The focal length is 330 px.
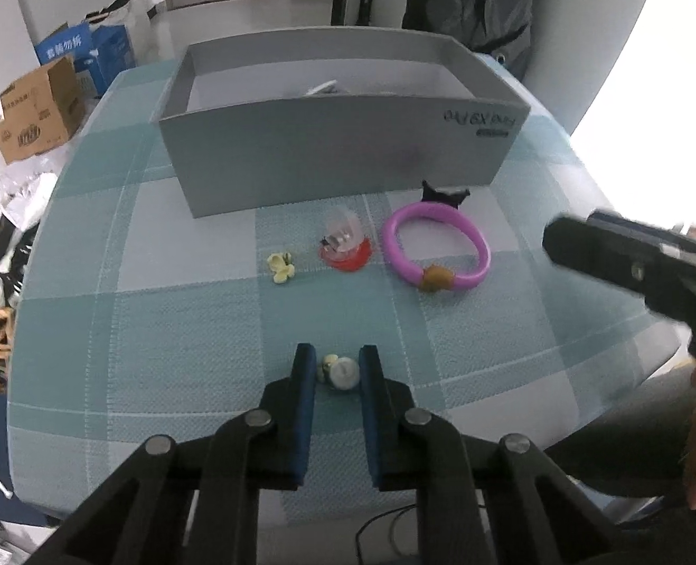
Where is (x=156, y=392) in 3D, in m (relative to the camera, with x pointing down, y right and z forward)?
(0.046, -0.079, 0.113)

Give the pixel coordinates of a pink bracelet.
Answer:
[437,247]

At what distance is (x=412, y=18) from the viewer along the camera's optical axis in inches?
16.54

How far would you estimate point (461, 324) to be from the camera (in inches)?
5.63

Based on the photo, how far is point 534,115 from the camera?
25.0cm

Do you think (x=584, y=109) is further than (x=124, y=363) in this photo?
Yes

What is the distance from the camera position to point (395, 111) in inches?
5.00

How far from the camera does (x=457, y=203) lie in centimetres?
16.3

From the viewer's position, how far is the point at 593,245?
0.085 metres

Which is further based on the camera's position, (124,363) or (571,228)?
(124,363)

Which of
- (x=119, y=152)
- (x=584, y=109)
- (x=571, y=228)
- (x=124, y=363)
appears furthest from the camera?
(x=584, y=109)

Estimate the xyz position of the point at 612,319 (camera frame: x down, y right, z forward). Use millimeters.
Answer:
(24, 166, 153)

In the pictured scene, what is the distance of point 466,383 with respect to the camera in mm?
130

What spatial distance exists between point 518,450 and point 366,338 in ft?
0.265

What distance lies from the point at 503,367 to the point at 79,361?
0.199 metres

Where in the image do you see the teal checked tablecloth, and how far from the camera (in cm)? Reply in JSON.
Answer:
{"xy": [176, 318], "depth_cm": 12.9}

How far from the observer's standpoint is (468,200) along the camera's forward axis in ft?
0.595

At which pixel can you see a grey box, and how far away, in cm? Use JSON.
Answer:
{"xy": [334, 157], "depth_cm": 14.4}

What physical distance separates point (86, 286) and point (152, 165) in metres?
0.088

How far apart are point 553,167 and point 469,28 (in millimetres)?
306

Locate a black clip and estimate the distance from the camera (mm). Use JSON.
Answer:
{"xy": [443, 198], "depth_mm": 161}
